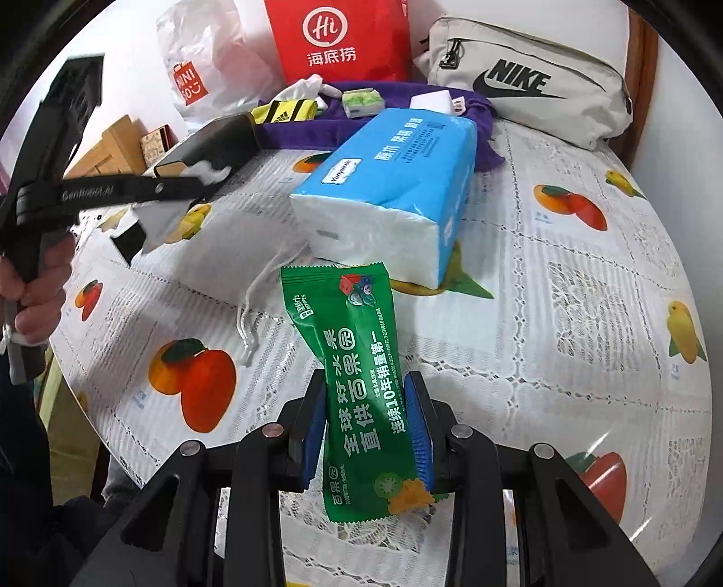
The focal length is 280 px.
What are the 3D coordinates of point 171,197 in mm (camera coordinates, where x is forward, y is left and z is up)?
(150, 138, 78)

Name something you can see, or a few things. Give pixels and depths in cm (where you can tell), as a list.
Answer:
- red bag (339, 40)
- blue tissue pack (388, 180): 13.7 cm
- green wet-wipe packet (361, 361): 11.9 cm
- white plastic bag (203, 72)
- Nike pouch (528, 86)

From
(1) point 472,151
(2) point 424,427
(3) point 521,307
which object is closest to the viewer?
(2) point 424,427

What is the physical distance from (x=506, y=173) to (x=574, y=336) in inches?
7.03

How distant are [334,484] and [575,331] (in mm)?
159

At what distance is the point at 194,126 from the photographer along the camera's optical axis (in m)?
0.443

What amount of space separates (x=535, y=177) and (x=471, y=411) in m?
0.243

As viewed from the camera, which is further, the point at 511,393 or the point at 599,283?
the point at 599,283

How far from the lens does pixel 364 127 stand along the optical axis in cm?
18.8

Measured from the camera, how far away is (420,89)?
332 millimetres

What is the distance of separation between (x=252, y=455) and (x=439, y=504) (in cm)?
9.0

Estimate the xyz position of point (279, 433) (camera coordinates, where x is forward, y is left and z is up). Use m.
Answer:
(0.073, 0.026, -0.037)

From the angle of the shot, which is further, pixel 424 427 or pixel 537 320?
pixel 537 320

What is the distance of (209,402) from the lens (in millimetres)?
139

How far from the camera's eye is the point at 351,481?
9.3 centimetres

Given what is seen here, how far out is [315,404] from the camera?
0.090m

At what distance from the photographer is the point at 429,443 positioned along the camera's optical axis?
73 mm

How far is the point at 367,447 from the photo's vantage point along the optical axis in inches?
3.94
